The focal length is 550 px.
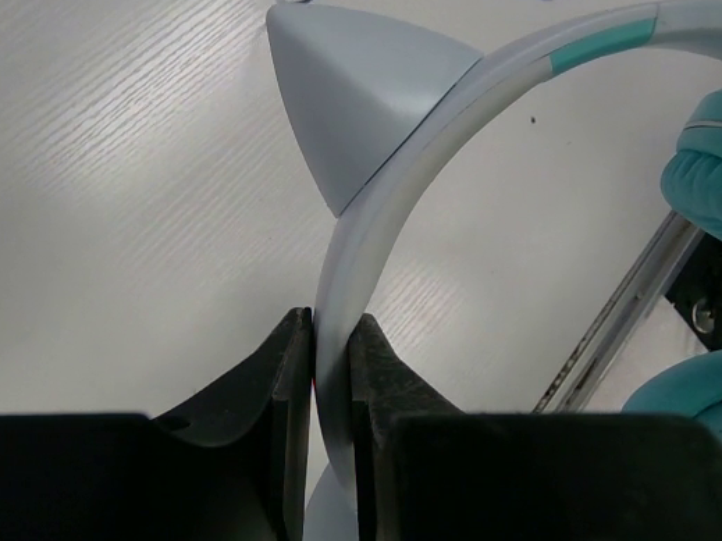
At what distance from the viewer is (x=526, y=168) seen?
0.403 m

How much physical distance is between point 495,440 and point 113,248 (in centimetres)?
29.9

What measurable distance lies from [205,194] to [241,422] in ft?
0.843

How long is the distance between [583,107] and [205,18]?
0.951ft

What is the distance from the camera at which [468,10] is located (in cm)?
38.9

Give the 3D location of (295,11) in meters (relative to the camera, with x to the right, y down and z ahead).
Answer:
(-0.015, -0.059, 0.121)

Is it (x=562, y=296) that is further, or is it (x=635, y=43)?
(x=562, y=296)

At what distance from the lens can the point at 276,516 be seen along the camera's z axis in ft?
0.270

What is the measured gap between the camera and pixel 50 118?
28.4 centimetres

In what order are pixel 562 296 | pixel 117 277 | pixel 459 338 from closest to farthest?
pixel 117 277, pixel 459 338, pixel 562 296

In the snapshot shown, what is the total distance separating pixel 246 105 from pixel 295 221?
2.99 inches

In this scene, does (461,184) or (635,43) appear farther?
(461,184)

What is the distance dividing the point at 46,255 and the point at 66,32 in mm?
121

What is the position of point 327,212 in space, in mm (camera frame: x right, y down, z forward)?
(-21, -37, 343)

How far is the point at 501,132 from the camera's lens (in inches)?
15.56

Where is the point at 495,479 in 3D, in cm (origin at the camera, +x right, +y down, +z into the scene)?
(0.8, 1.2, 3.2)

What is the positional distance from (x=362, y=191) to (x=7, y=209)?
0.786ft

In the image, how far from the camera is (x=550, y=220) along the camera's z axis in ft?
1.344

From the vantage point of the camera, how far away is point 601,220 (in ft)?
1.411

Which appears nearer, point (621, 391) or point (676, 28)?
point (676, 28)

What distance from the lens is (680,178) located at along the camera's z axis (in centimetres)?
13.8

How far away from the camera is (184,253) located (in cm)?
30.9

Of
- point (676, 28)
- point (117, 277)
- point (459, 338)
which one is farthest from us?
point (459, 338)
